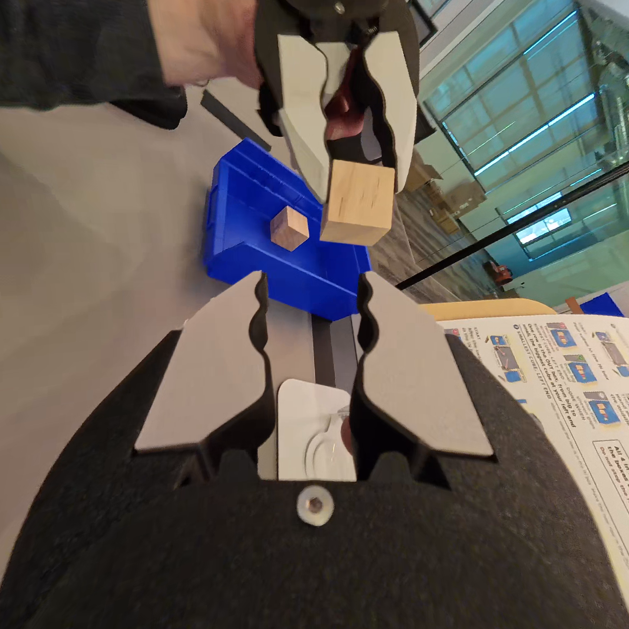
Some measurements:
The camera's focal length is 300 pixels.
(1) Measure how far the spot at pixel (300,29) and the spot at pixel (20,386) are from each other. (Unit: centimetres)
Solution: 33.2cm
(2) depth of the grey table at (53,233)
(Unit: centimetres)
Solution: Maybe 30.1cm.
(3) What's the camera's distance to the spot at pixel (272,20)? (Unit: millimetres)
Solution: Close to 160mm.
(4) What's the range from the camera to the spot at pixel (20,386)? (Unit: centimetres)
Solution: Maybe 24.4cm.
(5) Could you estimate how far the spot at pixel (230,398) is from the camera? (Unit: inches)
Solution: About 2.8in.
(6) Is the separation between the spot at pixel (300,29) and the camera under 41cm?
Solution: Yep
